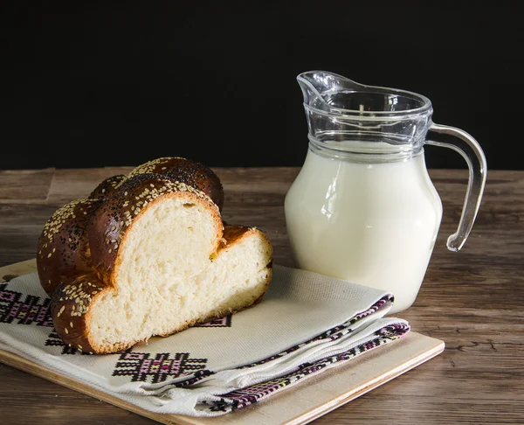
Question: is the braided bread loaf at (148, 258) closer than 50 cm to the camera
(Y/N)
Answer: N

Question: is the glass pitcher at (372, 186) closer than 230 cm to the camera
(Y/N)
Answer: Y

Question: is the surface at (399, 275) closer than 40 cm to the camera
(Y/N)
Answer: N

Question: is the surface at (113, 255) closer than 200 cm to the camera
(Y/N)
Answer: Y

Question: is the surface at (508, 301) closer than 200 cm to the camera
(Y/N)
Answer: Y

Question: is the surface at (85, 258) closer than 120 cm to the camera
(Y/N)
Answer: Y

